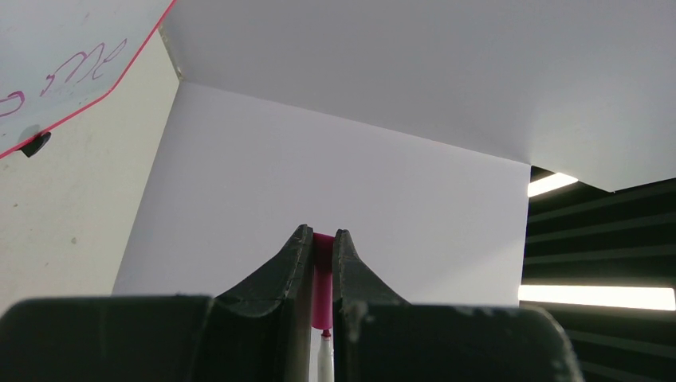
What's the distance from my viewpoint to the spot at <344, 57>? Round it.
It's roughly 65 cm from the lens.
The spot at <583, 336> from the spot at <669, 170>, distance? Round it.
About 130 cm, straight-line.
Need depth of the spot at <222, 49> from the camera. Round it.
The spot at <222, 49> sits about 69 cm away.
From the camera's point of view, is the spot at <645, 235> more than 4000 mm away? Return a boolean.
false
